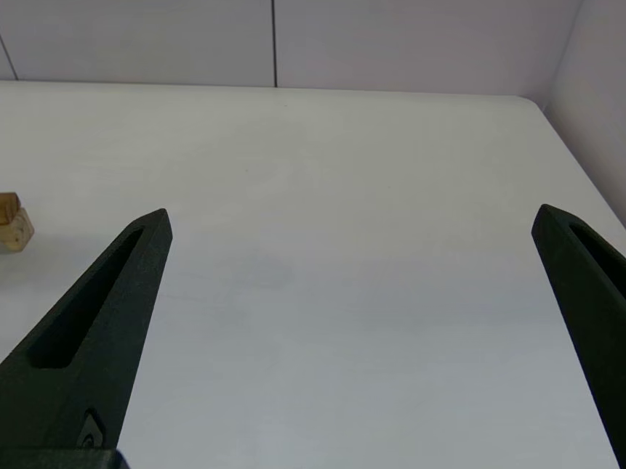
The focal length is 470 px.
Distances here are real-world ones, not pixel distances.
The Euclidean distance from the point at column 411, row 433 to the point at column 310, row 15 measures 49.7 centimetres.
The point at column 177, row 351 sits 31.8 centimetres from the camera.
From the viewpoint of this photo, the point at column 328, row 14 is 58.0 centimetres away.
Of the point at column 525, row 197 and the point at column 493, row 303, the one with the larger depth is the point at column 525, row 197.
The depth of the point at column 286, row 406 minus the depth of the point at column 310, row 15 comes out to -29.3 centimetres.
